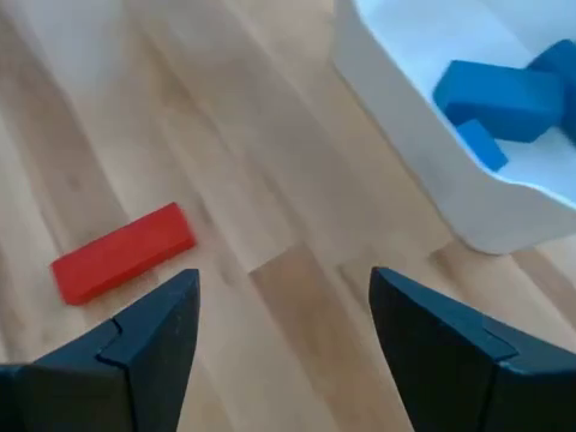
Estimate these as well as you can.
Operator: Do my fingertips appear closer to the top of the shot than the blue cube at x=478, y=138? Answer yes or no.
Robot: No.
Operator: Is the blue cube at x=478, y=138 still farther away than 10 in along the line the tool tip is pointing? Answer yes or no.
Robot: No.
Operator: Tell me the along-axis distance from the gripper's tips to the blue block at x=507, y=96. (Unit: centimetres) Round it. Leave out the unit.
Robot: 14
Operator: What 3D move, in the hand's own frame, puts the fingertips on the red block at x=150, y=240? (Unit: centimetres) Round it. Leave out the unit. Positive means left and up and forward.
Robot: (7, -3, 10)
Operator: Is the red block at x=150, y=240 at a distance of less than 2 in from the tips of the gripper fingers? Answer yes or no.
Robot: No.
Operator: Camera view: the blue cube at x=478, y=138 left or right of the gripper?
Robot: right
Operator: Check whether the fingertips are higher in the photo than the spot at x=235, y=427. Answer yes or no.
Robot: Yes.
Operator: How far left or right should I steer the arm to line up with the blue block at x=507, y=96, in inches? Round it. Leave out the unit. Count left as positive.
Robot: -5
